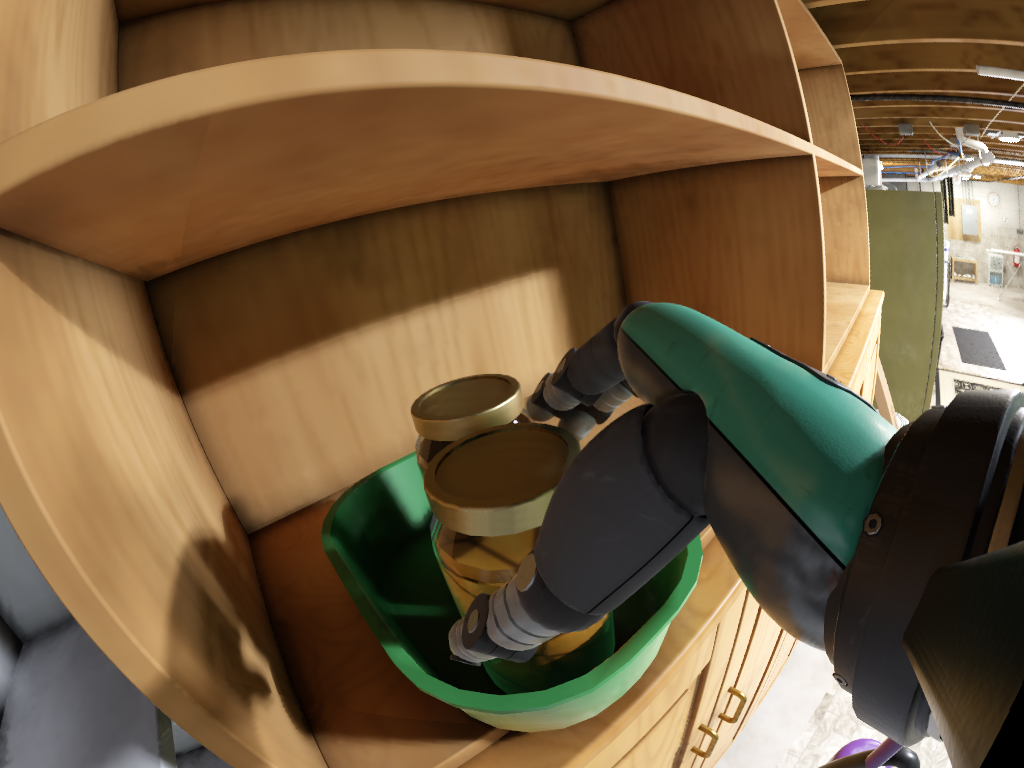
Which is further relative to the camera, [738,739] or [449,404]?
[738,739]

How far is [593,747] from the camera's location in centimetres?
20.6

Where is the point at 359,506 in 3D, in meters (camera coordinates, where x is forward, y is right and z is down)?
(0.374, -0.141, 0.114)

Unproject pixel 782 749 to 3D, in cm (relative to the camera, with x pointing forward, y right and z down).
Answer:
(92.3, 95.5, 129.1)

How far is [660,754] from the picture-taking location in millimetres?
359

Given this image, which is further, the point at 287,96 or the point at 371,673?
the point at 371,673

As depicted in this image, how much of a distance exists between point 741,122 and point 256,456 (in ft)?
2.06

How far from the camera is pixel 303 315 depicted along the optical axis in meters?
0.48

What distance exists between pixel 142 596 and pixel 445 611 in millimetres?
248

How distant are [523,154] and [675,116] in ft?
0.44

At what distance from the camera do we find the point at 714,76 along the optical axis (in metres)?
0.51

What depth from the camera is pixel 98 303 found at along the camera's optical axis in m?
0.18

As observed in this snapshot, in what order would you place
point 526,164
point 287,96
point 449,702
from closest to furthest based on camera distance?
point 287,96, point 449,702, point 526,164

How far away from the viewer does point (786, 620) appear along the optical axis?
0.06m

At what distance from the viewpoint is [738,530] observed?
0.07 m

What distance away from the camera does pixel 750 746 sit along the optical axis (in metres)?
0.99

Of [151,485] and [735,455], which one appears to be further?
[151,485]

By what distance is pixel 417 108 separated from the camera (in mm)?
155

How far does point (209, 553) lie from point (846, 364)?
0.91 metres

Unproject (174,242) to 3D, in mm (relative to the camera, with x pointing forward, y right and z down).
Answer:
(240, -250, -105)

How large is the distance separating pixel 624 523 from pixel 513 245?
61.6 cm

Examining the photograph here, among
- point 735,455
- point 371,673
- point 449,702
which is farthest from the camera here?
point 371,673

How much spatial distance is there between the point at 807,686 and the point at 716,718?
1200 mm
